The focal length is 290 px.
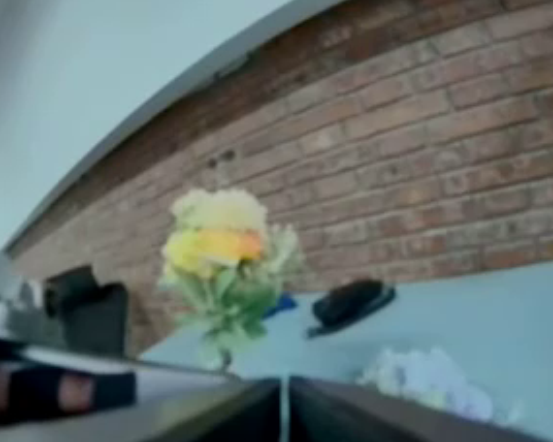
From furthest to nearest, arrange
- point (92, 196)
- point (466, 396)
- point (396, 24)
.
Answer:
point (92, 196) → point (396, 24) → point (466, 396)

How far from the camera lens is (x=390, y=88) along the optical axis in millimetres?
593

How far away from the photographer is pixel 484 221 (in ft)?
1.79

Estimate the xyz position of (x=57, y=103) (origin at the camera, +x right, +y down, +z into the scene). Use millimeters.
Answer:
(-1014, -551, 1123)

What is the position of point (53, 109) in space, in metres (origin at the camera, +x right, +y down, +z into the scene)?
(-1.061, -0.539, 1.153)

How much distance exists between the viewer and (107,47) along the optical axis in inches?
33.94

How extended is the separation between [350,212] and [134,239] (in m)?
0.93

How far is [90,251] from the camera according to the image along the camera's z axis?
4.730 ft

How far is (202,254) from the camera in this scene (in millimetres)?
268

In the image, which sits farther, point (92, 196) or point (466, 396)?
point (92, 196)

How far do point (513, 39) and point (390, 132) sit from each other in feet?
1.10

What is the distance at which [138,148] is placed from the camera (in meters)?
1.06

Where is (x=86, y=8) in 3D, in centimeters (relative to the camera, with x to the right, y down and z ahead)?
(-76.3, -85.9, 90.8)

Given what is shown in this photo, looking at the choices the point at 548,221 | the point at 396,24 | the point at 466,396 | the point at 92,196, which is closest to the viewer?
the point at 466,396

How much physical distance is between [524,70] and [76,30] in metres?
1.51

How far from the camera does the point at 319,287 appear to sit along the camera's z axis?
30.57 inches

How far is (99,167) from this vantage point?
123.2 centimetres

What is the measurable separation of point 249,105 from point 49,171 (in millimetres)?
1190

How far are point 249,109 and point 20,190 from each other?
1888mm

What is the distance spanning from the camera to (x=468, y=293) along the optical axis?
1.641 ft

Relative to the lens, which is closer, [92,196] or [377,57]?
[377,57]

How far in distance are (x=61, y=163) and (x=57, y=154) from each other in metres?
0.06

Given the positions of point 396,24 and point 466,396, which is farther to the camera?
point 396,24
